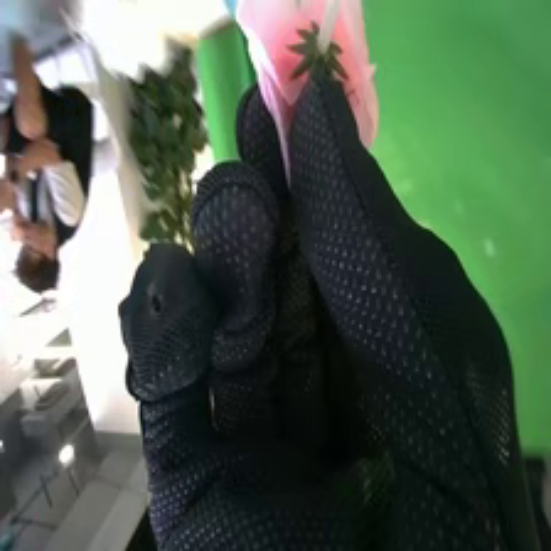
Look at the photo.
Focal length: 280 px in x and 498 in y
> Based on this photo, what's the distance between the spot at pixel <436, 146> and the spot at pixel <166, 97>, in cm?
251.2
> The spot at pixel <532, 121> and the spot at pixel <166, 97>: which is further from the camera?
spot at pixel <166, 97>
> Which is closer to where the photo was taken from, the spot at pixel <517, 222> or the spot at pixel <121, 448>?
spot at pixel <517, 222>
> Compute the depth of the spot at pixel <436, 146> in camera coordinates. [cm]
104.3
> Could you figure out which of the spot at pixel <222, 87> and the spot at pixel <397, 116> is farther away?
spot at pixel <222, 87>
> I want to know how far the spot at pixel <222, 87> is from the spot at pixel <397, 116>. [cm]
74.0
